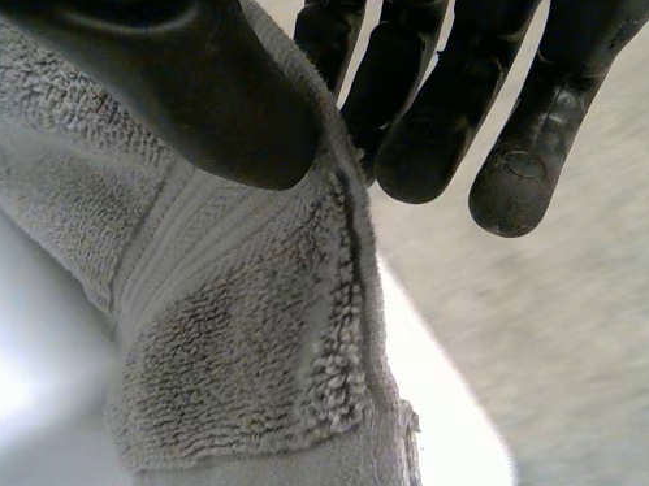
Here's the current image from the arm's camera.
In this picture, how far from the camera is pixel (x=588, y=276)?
In this image, the depth of pixel (x=588, y=276) is roughly 0.641 meters.

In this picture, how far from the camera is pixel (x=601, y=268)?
In this image, the depth of pixel (x=601, y=268) is roughly 0.633 meters.

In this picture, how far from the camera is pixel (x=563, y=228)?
In this image, the depth of pixel (x=563, y=228) is roughly 0.645 meters.

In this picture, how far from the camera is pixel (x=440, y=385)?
In this image, the depth of pixel (x=440, y=385) is roughly 0.696 meters.

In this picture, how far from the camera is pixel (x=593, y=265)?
In this image, the depth of pixel (x=593, y=265) is roughly 0.636 meters.

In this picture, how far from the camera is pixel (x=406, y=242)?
In this image, the depth of pixel (x=406, y=242) is roughly 0.752 meters.

